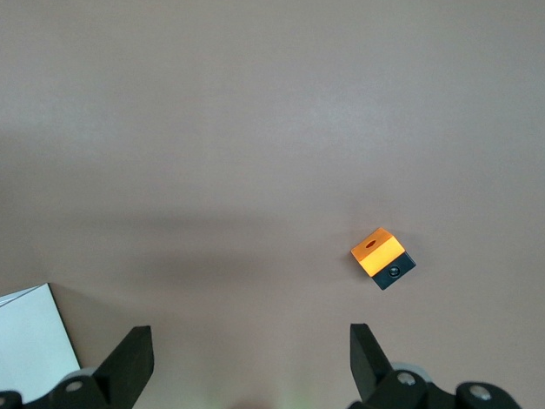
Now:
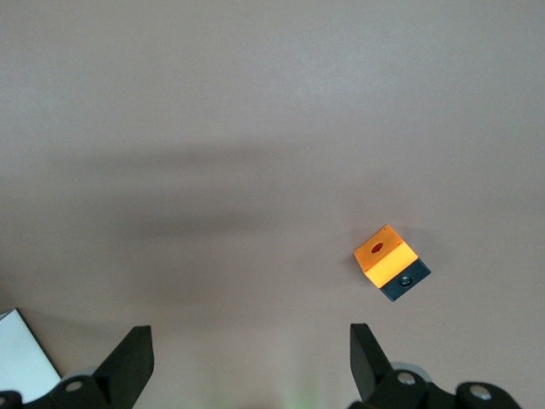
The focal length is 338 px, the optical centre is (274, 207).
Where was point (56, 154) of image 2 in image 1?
[108, 148]
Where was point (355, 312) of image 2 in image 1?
[350, 304]
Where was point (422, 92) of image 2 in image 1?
[410, 118]
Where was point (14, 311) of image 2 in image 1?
[45, 285]
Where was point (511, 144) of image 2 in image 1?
[483, 165]
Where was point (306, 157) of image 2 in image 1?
[314, 165]
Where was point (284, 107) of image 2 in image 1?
[299, 123]
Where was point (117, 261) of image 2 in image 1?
[144, 245]
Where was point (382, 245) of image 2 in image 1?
[374, 242]
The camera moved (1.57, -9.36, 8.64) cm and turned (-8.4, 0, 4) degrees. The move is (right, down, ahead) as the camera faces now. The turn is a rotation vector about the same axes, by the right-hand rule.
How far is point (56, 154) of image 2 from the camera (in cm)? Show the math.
Match in image 1: (108, 148)
Lens distortion: small
With the camera's turn undone = (108, 148) rotated by (8.4, 0, -4) degrees = (97, 108)
Shift in y = 108 - 154 = -46 px
Pixels from centre = 108 - 207 = -99 px
Depth = (focal length · move down - pixels from centre · move ahead) / shift = (338 · (-9.36) - (-99) · 8.64) / (-46) = (-3163.68 - (-855.36)) / (-46) = -2308.32 / (-46) = 50.2 cm
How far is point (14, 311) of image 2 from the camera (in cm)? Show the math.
Match in image 1: (45, 285)
Lens distortion: small
With the camera's turn undone = (45, 285) rotated by (8.4, 0, -4) degrees = (55, 249)
Shift in y = 249 - 311 = -62 px
Pixels from centre = 249 - 207 = 42 px
Depth = (focal length · move down - pixels from centre · move ahead) / shift = (338 · (-9.36) - 42 · 8.64) / (-62) = (-3163.68 - 362.88) / (-62) = -3526.56 / (-62) = 56.9 cm
